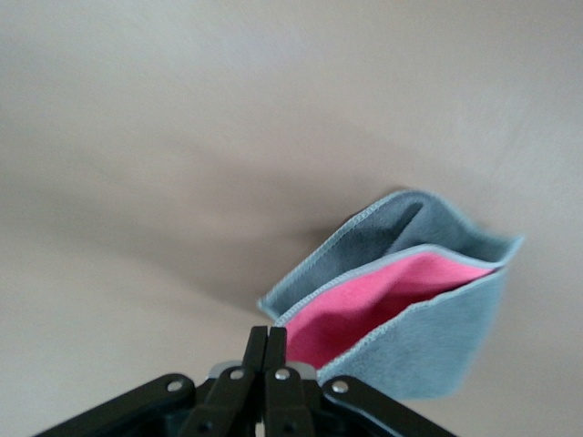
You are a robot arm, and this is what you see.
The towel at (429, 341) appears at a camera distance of 10 inches.
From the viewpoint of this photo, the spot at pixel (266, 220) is 10 inches away.
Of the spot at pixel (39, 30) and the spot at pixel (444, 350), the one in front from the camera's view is the spot at pixel (39, 30).
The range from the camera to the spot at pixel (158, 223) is 10 inches.
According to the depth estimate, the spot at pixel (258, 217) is 10 inches from the camera.
